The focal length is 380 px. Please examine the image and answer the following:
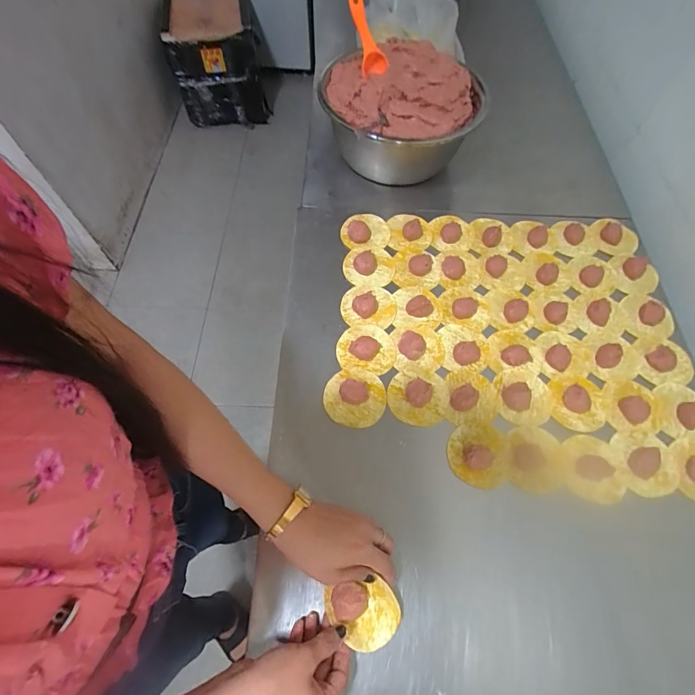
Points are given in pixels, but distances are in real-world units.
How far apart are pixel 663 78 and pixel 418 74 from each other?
2.791 feet

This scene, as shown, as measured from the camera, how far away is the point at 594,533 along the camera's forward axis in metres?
0.519

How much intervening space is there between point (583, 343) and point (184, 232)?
5.384 ft

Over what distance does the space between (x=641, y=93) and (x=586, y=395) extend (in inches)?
40.16

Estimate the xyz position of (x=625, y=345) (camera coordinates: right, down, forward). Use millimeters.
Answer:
(407, -3, 554)

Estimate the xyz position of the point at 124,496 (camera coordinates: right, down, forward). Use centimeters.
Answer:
(-14.1, 9.4, 23.9)

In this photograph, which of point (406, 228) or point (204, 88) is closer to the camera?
point (406, 228)

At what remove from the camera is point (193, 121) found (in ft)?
6.073

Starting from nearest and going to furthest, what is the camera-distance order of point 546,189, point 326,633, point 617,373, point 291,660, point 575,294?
point 291,660 < point 326,633 < point 617,373 < point 575,294 < point 546,189

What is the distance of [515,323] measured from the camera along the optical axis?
566 mm

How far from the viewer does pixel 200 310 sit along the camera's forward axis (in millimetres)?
1486

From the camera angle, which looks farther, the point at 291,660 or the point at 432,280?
the point at 432,280

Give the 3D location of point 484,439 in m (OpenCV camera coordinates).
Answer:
(0.179, 0.120, 0.492)

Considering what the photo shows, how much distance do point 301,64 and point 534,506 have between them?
8.262 feet

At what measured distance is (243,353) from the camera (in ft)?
4.647

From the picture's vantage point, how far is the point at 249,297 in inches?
60.67

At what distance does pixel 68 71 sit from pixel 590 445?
2101 millimetres

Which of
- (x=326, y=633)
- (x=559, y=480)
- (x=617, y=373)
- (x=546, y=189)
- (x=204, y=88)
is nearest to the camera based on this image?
(x=326, y=633)

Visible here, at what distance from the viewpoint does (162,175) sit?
70.89 inches

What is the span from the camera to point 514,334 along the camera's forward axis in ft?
1.853

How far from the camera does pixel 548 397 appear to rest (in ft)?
1.718

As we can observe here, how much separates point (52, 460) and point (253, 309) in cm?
137.2

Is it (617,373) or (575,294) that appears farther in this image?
(575,294)
